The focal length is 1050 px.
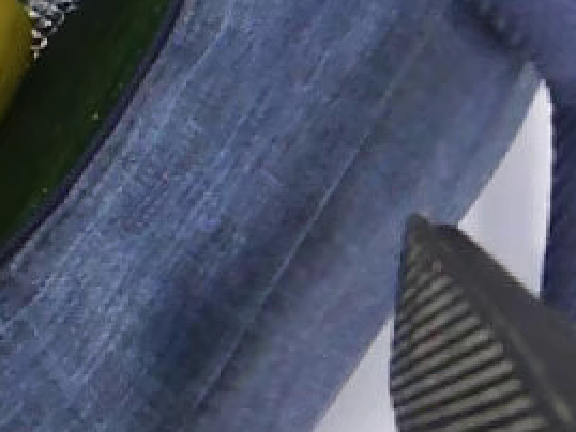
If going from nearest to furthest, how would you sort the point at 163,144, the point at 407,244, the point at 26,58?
the point at 407,244, the point at 163,144, the point at 26,58

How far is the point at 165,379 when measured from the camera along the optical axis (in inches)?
6.32

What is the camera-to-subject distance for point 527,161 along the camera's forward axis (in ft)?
1.036

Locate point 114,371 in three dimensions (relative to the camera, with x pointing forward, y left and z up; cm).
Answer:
(16.0, 2.6, -2.3)

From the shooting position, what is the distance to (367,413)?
0.308 m

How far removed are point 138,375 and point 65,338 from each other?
0.012m

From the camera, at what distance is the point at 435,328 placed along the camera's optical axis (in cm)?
10.8

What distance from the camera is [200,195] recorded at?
0.153 metres

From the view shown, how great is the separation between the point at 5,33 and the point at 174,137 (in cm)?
12.9

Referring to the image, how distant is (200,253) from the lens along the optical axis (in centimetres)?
15.5

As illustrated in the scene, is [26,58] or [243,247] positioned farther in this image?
[26,58]

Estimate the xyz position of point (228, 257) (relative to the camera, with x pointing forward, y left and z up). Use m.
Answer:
(0.155, 0.009, -0.006)

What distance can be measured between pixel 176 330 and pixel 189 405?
1.2 cm

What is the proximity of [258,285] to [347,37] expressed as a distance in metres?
0.039

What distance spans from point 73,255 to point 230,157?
2.8cm

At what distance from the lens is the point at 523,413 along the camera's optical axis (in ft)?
0.288

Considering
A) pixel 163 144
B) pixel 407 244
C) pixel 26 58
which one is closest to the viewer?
pixel 407 244

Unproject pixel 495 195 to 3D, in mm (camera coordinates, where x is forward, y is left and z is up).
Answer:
(318, -61, 6)

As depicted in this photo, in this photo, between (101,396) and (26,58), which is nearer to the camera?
(101,396)

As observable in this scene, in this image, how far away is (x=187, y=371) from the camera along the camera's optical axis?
160mm

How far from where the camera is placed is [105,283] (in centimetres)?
15.7

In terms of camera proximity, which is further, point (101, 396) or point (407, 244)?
point (101, 396)
